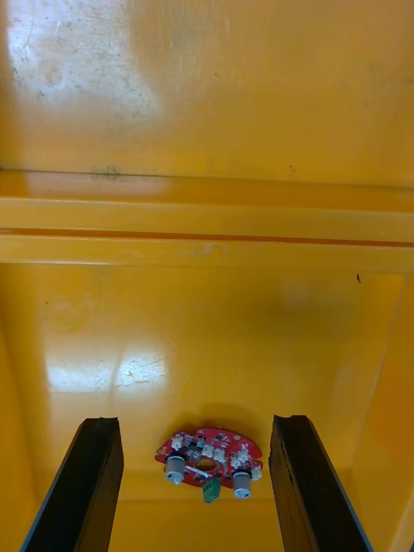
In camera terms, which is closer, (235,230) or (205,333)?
(235,230)

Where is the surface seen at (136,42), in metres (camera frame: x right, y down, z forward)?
(-0.036, -0.129, 0.192)

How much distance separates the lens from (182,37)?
0.630 ft

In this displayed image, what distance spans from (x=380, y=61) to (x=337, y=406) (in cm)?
26.3

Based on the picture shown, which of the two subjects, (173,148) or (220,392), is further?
(220,392)

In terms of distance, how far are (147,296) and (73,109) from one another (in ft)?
0.43

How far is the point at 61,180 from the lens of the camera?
0.673ft

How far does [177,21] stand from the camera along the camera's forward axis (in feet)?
0.62

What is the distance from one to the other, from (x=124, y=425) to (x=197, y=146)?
0.781 ft

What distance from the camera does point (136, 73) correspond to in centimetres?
19.8

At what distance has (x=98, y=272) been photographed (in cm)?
24.1

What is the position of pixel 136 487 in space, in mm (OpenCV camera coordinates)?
(-60, 213, 324)

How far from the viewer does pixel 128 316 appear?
25.5 centimetres

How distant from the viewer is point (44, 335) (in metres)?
0.26

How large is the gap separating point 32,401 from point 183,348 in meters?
0.14

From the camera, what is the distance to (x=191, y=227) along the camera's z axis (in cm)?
16.7

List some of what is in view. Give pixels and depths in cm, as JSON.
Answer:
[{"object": "spare board", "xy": [207, 452], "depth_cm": 29.2}]

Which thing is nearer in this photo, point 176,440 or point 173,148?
point 173,148
